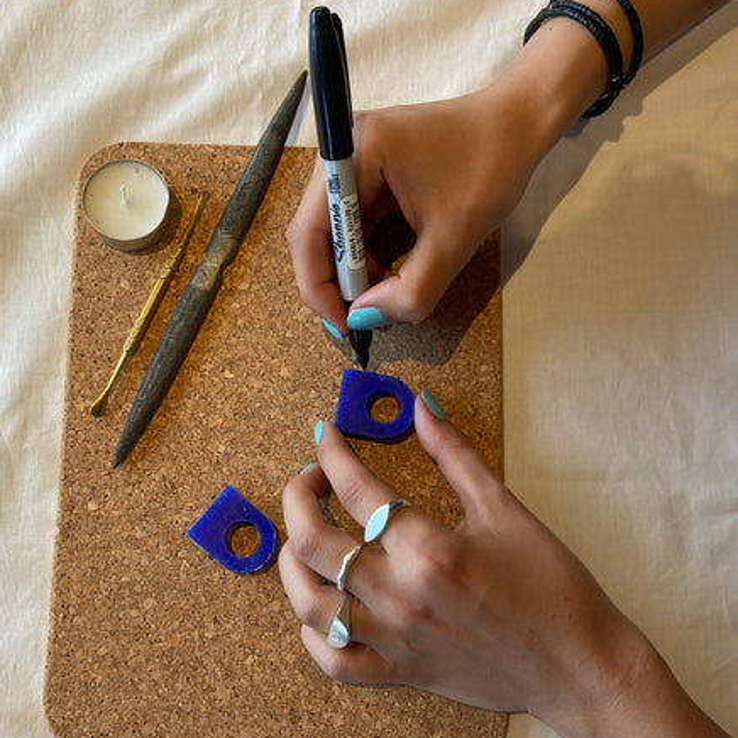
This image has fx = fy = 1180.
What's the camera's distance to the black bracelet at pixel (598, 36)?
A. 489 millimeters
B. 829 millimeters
A
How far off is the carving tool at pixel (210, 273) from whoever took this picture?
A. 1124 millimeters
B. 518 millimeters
B
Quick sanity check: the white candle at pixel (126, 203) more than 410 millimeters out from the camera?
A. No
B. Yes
B
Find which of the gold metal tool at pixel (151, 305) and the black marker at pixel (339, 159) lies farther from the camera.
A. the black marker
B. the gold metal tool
B
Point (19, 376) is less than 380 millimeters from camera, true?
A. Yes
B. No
B
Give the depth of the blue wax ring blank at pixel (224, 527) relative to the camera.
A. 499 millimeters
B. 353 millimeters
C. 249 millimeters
A
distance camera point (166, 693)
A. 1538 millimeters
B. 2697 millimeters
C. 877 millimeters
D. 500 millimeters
D
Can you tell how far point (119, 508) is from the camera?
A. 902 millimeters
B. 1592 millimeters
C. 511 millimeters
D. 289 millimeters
C
